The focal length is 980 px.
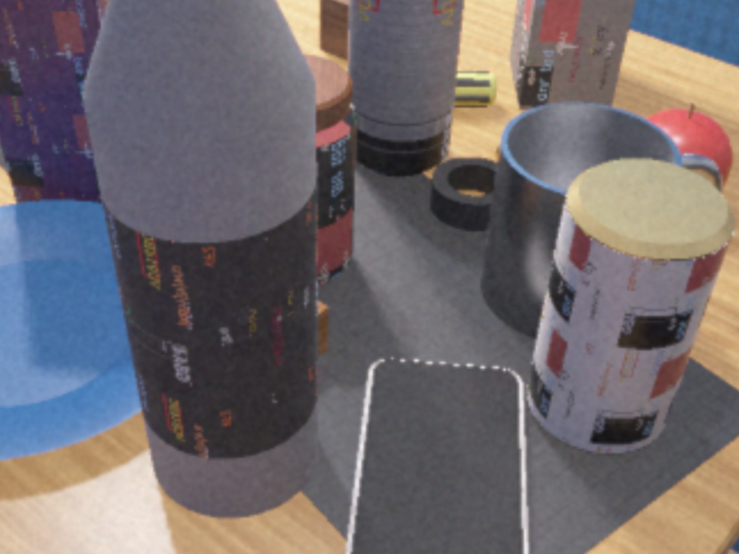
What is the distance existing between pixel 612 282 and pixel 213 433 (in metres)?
0.166

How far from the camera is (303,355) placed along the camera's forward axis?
380 mm

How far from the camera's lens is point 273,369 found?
0.368m

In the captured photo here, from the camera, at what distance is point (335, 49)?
0.734 m

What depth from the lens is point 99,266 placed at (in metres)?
0.536

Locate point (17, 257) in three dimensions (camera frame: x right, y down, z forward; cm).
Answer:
(-19.5, -1.1, 53.9)

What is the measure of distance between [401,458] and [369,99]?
23.8cm

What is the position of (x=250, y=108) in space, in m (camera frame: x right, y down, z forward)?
(-0.036, -0.051, 0.299)

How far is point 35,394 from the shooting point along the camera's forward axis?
1.517 ft

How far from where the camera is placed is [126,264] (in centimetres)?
34.0

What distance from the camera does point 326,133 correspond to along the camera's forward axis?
1.560ft

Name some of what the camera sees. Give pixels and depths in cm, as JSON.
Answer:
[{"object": "jar", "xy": [406, 33], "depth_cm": 55.1}]

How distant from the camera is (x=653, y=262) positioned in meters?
0.374

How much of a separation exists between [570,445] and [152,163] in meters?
0.243
